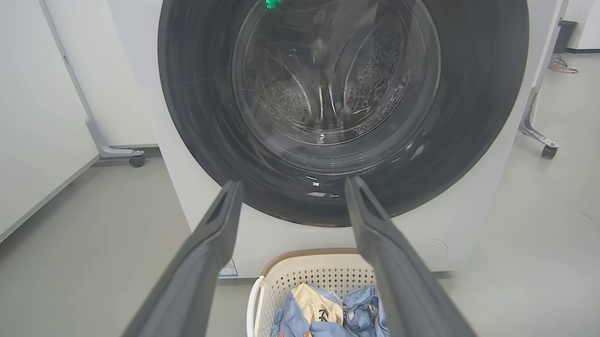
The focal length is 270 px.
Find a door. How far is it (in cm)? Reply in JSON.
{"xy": [482, 56], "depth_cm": 31.4}
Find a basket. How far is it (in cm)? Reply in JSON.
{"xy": [314, 267], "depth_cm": 48.7}
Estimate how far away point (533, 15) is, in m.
0.315
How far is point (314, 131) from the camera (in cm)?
43.5
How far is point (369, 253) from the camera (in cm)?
8.8
